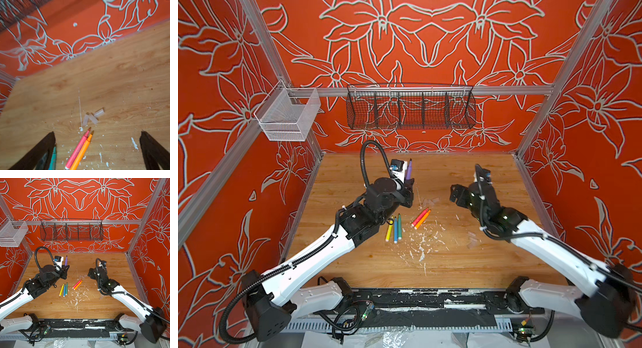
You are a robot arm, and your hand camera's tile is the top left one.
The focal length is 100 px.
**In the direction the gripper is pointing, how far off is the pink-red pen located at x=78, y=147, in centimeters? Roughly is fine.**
12 centimeters

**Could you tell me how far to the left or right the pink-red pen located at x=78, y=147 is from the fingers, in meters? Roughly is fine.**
Left: 0.06 meters

